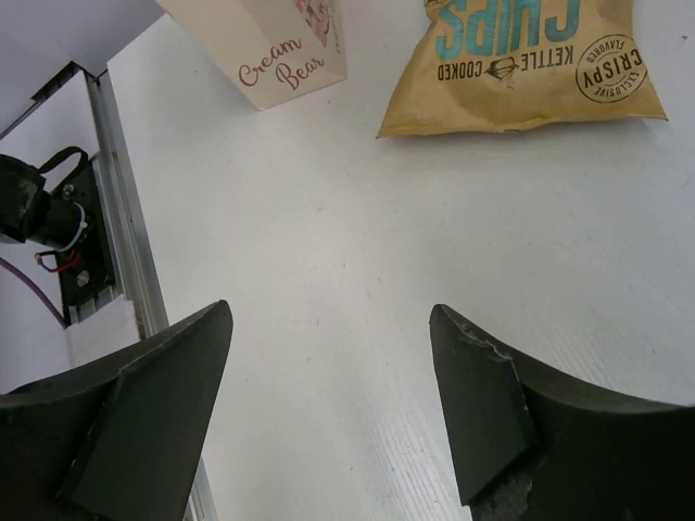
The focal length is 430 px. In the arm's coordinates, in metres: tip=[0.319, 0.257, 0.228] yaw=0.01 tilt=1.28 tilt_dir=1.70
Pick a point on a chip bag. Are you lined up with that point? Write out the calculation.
Chip bag: pixel (497, 65)
Where the gripper would land, going straight down: (437, 378)
Error right in the image ≈ 0.075 m
Error up in the image ≈ 0.229 m
Image right, in the arm's axes = (cos(yaw), sin(yaw)) = (cos(0.01), sin(0.01)) = (1.000, 0.010)
Image up, in the arm's axes = (-sin(yaw), cos(yaw)) = (-0.010, 1.000)
Move = error right * image right + error up * image up = 0.075 * (1.000, 0.010) + 0.229 * (-0.010, 1.000) = (0.073, 0.230) m
New position = tip + move = (0.319, 0.257) + (0.073, 0.230) = (0.392, 0.487) m
Length of the move = sqrt(0.073^2 + 0.230^2) = 0.241 m
Lined up (within 0.02 m)? 0.241 >= 0.02, so no
